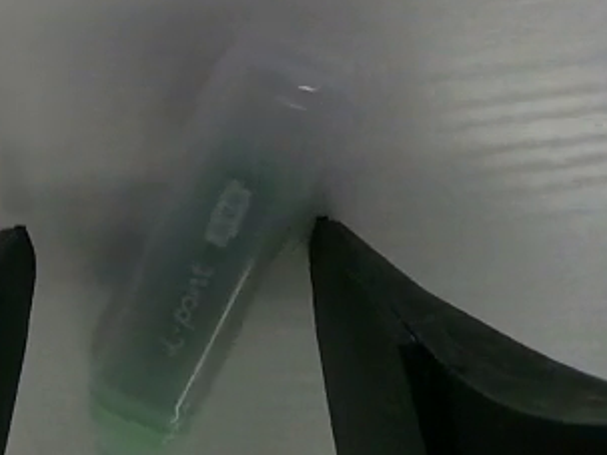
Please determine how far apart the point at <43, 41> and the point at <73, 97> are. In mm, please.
Around 12 mm.
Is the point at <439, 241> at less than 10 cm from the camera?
No.
